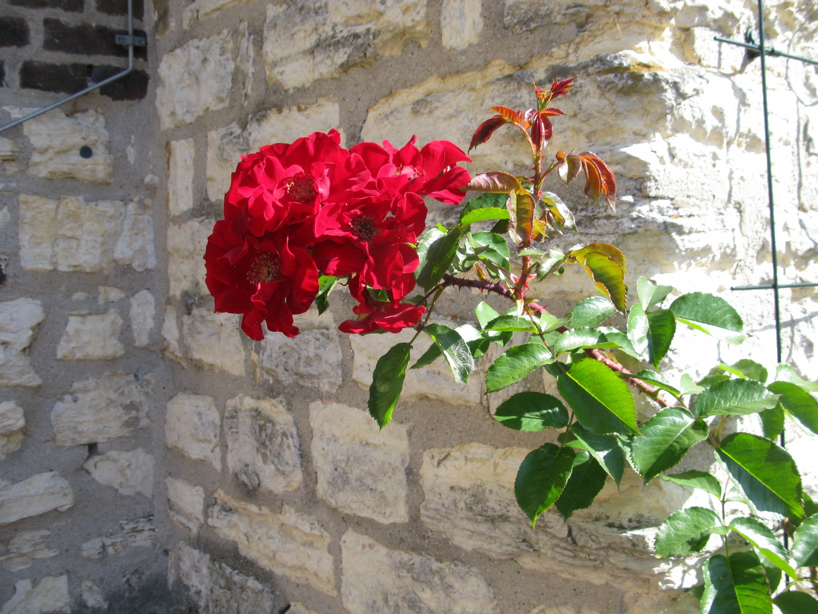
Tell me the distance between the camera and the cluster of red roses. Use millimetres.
Roughly 460 millimeters

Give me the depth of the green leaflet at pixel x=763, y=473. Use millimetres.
Roughly 542 millimeters

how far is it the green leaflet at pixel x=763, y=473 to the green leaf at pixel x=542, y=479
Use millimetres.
Roughly 148 millimeters

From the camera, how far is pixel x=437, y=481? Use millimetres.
Roughly 724 millimeters

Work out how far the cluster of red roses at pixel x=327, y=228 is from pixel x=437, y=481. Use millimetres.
Roughly 341 millimeters

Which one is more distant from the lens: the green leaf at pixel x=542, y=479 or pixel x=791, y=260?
Pixel x=791, y=260

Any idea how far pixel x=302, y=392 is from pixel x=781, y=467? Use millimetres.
Roughly 459 millimeters

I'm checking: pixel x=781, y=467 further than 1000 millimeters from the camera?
Nope

